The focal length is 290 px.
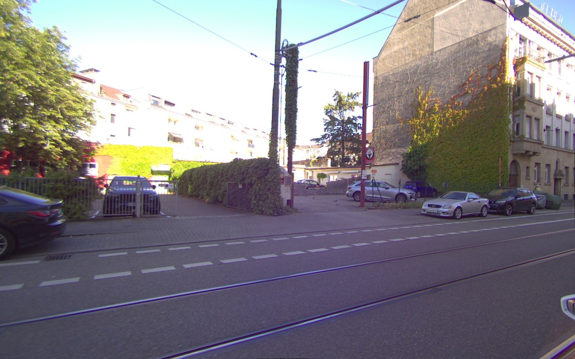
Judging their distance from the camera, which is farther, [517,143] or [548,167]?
[548,167]

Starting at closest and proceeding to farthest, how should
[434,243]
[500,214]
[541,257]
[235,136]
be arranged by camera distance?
[541,257] → [434,243] → [500,214] → [235,136]

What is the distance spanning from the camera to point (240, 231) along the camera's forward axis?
30.1 feet

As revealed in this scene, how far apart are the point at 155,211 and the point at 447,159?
87.4 ft

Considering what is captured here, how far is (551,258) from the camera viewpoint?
6.20 m

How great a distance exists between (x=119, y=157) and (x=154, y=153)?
3.54 meters

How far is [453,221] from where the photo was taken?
41.6 ft

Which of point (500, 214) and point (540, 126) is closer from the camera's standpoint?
point (500, 214)

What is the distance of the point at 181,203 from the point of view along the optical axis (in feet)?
58.2

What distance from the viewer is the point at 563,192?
104ft

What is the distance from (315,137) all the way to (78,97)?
1490 inches

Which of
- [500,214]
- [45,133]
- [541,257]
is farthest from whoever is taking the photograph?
[45,133]

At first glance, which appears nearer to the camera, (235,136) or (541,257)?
(541,257)

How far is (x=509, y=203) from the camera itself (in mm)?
17313

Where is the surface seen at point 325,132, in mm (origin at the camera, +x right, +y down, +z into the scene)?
(6769, -9103, 56279)

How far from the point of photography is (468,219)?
43.7ft

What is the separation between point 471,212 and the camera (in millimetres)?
16615

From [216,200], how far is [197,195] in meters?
5.58

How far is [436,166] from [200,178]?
2263cm

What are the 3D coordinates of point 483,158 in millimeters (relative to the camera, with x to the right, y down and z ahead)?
(16861, -1960, 25695)

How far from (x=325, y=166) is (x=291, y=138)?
23.5 meters

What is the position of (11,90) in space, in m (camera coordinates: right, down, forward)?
(-16.72, -5.25, 17.70)

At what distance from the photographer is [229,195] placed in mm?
16133
